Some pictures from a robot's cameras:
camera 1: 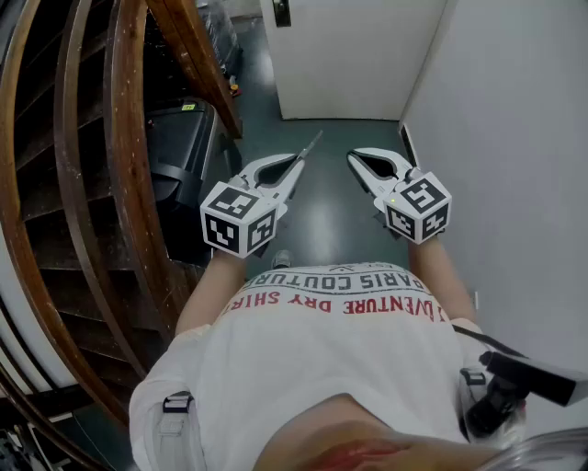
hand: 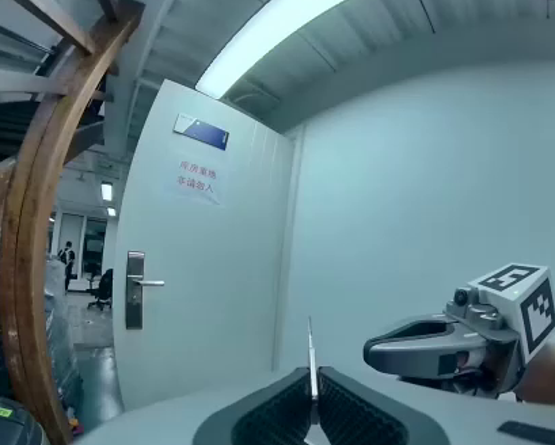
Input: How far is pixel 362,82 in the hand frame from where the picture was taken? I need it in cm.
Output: Roughly 118.9 centimetres.
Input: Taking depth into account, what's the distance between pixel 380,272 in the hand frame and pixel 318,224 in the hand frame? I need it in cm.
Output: Roughly 45.8 centimetres.
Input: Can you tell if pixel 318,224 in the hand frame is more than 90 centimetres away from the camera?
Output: Yes.
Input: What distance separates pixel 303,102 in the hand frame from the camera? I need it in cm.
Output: Roughly 155.9 centimetres.
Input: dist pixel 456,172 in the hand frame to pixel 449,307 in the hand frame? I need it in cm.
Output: Roughly 83.5 centimetres.
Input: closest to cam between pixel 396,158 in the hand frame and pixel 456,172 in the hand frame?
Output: Pixel 456,172 in the hand frame.
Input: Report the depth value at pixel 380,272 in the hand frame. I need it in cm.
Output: Roughly 83.3 centimetres.
